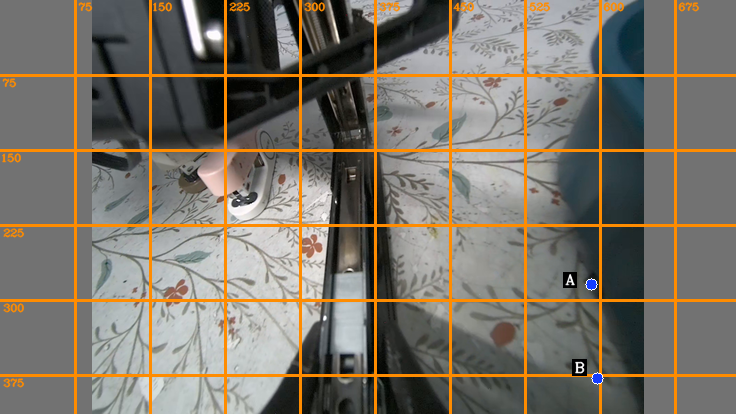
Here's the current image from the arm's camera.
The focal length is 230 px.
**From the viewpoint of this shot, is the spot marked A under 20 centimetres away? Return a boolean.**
true

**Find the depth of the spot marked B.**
9.0 centimetres

